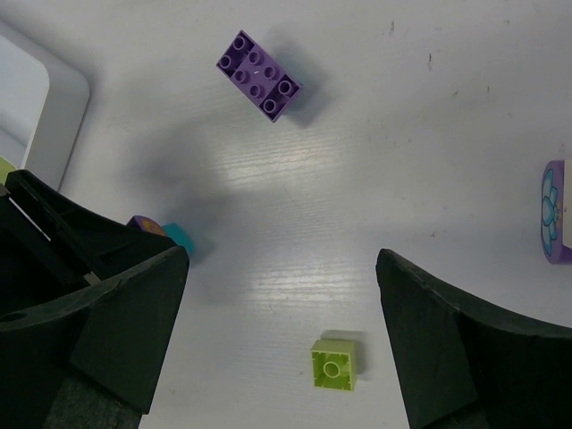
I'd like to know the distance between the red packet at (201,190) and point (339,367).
No red packet in view
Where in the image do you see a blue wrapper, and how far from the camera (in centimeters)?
Not in view
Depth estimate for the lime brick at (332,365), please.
Approx. 27.6 cm
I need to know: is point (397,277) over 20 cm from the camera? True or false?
False
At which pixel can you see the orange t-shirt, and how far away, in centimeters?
Not in this picture
